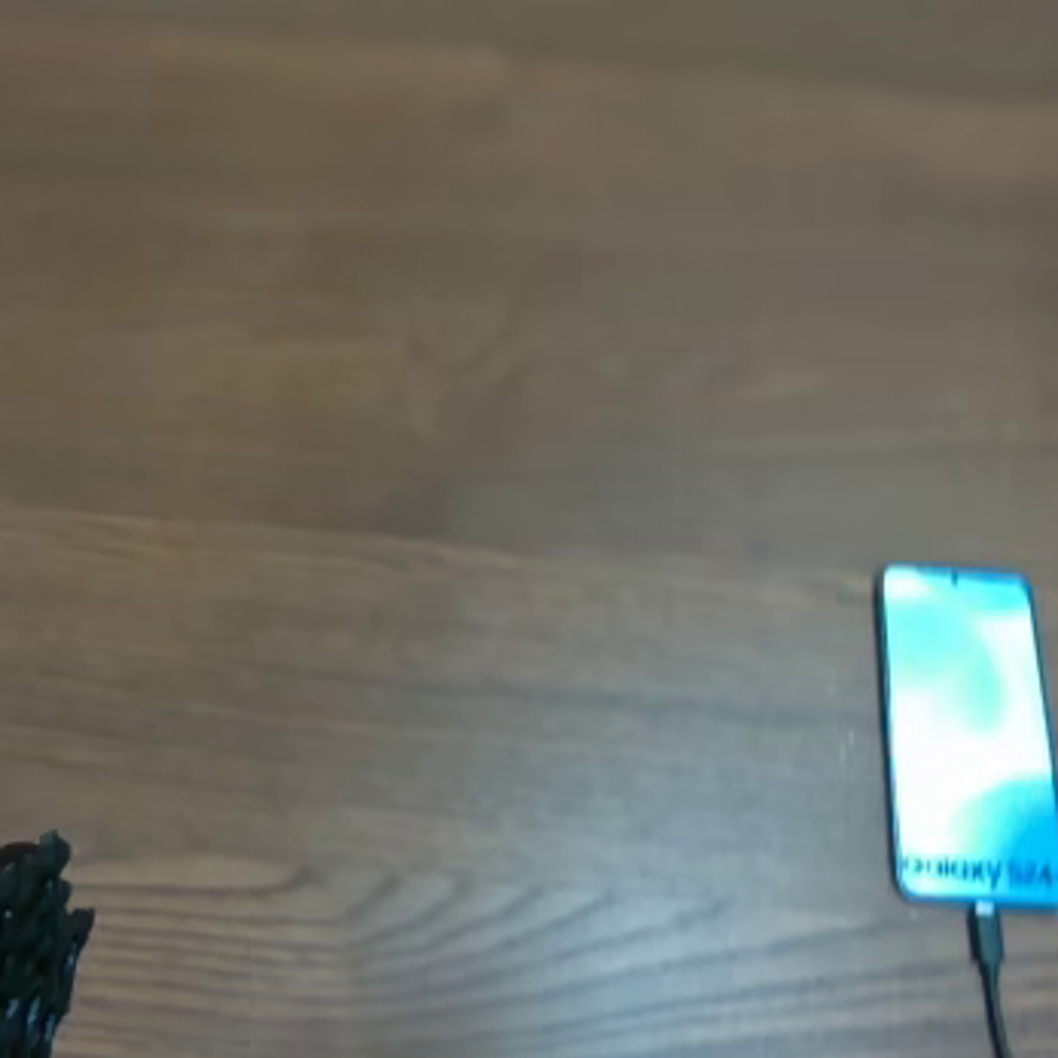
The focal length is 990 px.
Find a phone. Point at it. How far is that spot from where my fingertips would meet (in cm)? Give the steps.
Where the fingertips would meet: pixel (535, 902), depth ≈ 9.5 cm
Phone: pixel (965, 714), depth ≈ 46.3 cm
Ahead = object depth − fingertip depth = 46.3 − 9.5 = 36.8 cm
Right of the fingertips ≈ 19.8 cm
Down from the fingertips ≈ 4.3 cm
Straight-line distance = √(ahead² + right² + down²) = √(36.8² + 19.8² + 4.3²) = 42.0 cm
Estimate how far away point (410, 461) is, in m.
0.520
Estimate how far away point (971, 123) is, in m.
0.644
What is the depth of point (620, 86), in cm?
64.9
